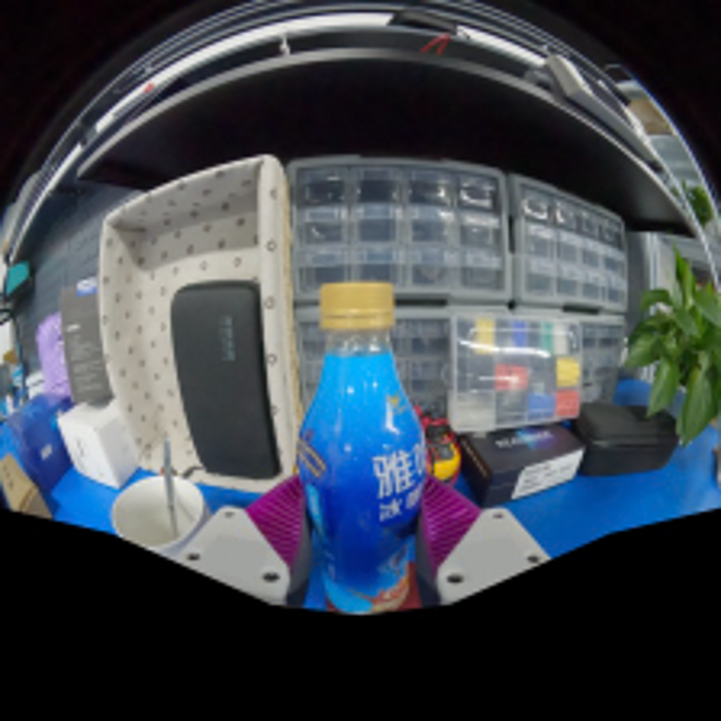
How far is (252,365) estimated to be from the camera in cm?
24.6

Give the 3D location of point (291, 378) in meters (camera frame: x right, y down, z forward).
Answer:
(-0.073, 0.020, 0.283)

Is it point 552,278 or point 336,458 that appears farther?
point 552,278

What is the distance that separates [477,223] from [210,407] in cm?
37.2

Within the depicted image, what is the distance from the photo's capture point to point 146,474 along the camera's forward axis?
0.905ft

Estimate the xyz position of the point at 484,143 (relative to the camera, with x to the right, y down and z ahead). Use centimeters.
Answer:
(17.9, -31.6, 28.6)

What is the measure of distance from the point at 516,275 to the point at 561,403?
177 millimetres

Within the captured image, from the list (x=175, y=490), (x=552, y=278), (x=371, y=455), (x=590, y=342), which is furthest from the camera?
(x=590, y=342)

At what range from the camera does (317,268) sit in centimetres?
31.8

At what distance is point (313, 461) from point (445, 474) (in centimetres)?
22.8

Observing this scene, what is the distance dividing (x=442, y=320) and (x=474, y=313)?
45 millimetres

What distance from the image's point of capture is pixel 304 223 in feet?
0.986

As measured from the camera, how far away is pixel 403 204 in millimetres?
297

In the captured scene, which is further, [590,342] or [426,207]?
[590,342]

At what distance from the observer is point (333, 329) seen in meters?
0.101

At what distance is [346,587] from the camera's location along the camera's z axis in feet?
0.355

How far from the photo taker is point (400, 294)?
0.328 meters
